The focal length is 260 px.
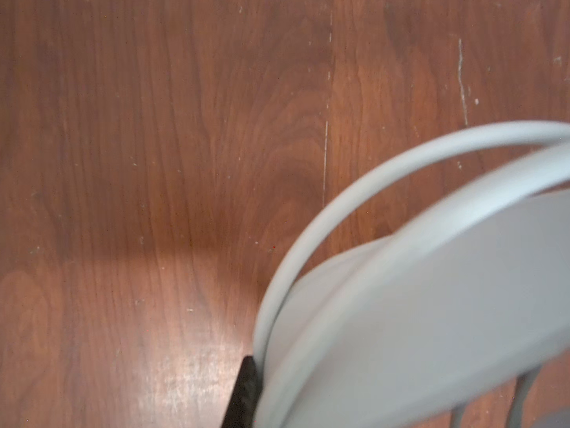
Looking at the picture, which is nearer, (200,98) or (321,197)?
(200,98)

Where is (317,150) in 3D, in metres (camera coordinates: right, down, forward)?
(0.018, -0.034, 0.155)

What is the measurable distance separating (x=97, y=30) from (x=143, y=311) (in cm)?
12.5

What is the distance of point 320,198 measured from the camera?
15.9cm

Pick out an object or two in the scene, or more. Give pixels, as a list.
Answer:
- pale cable (334, 208)
- white headband (464, 305)

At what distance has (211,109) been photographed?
133 millimetres

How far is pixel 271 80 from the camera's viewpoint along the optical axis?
0.467 feet

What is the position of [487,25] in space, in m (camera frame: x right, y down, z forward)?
(0.135, -0.119, 0.191)

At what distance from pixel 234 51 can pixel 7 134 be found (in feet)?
0.352

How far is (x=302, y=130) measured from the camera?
151 mm

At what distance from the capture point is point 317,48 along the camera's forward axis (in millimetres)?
150

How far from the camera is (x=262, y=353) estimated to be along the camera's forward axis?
0.086 meters

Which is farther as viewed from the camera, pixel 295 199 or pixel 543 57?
pixel 543 57

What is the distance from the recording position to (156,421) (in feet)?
0.448

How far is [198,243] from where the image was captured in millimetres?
136

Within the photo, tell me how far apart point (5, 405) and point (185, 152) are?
0.453 ft

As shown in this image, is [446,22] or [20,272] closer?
[20,272]

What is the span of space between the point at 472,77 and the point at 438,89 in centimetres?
3.0
